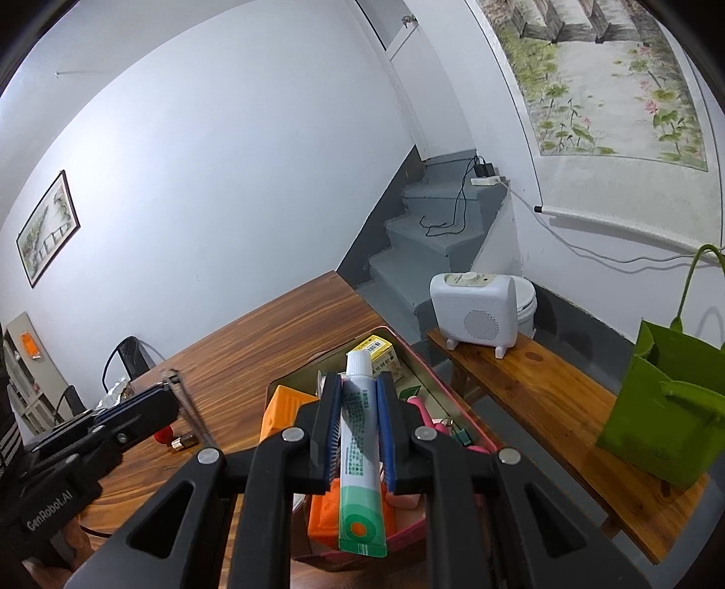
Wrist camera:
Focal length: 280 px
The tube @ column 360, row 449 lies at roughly 10 cm from the camera.
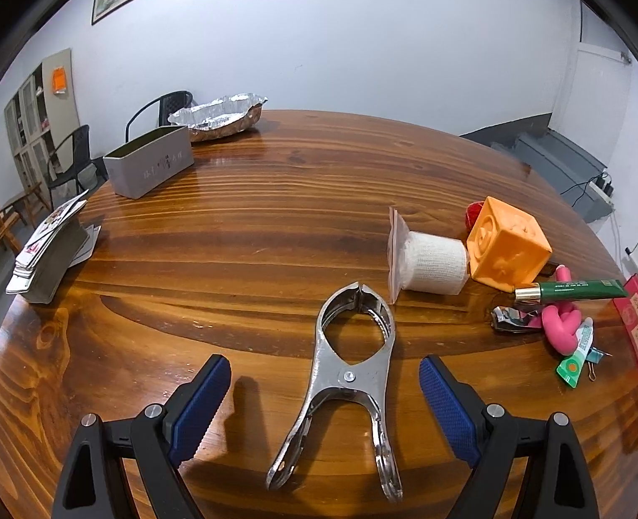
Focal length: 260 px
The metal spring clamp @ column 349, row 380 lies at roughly 10 cm from the camera.
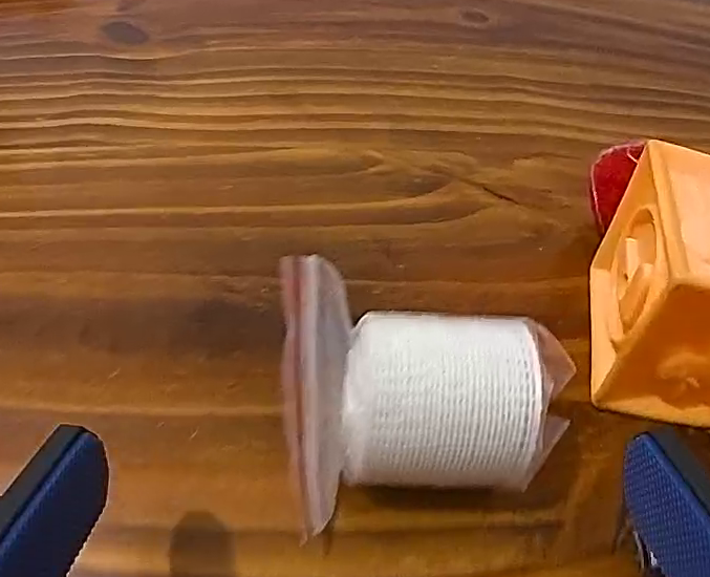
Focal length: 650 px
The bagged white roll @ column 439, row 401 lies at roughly 12 cm from the camera.
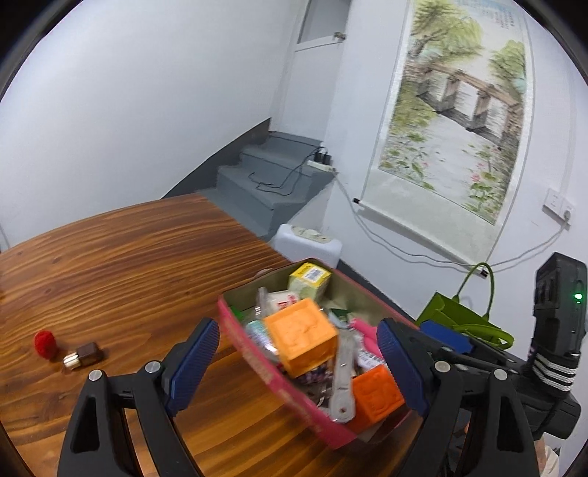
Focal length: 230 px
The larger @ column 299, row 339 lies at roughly 20 cm from the camera.
